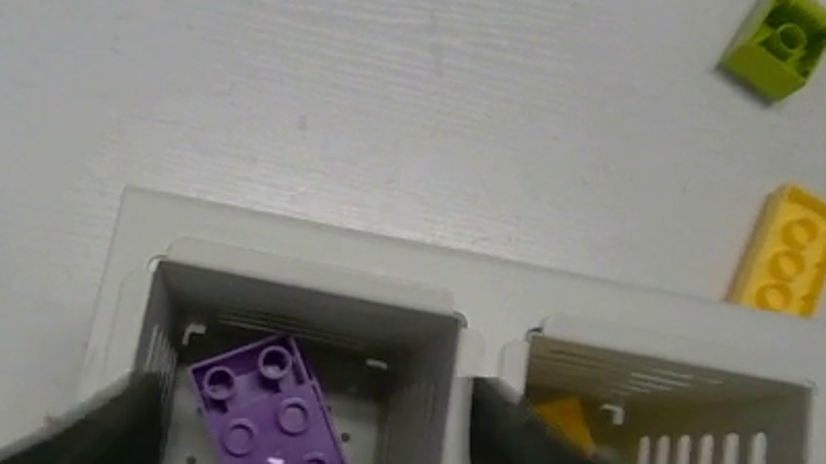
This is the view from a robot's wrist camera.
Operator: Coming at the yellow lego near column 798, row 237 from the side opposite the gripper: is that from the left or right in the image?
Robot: Right
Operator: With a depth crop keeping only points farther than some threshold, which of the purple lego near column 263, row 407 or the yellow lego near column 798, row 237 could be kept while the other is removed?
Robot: The yellow lego
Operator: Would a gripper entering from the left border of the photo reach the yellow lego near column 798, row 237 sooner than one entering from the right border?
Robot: No
